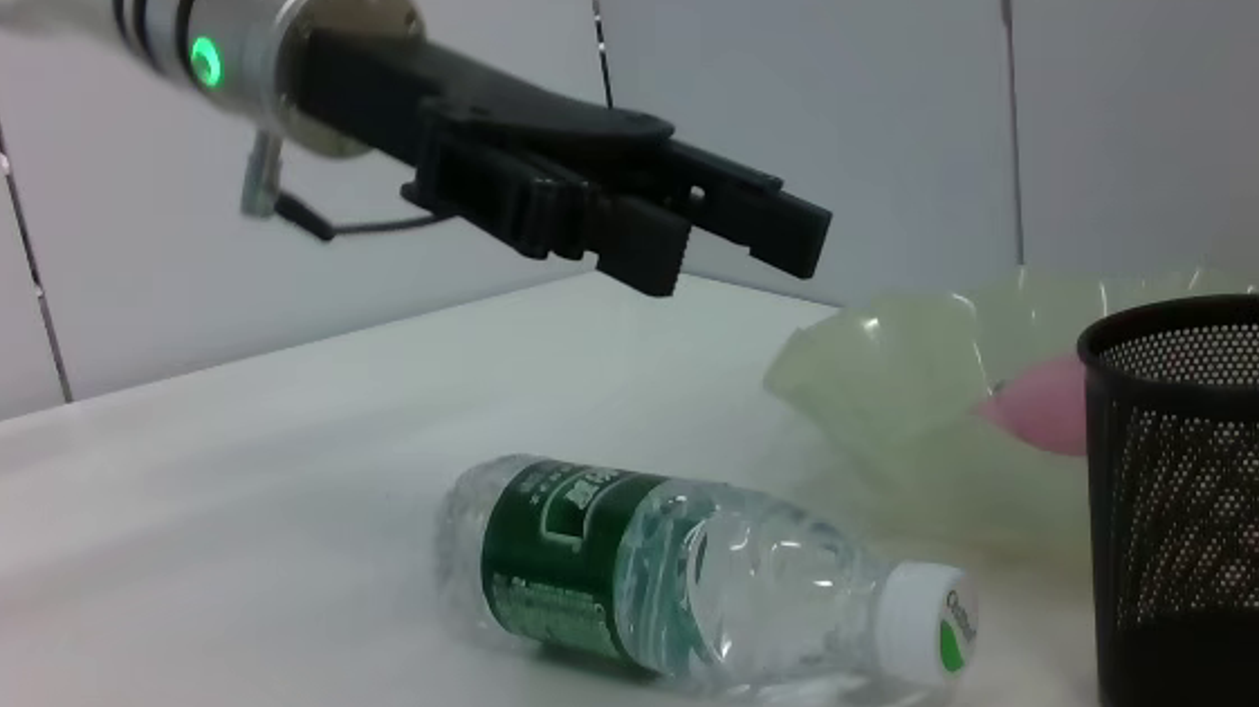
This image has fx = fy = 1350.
sensor-to-bottle at [708, 584] distance ... 38.9 cm
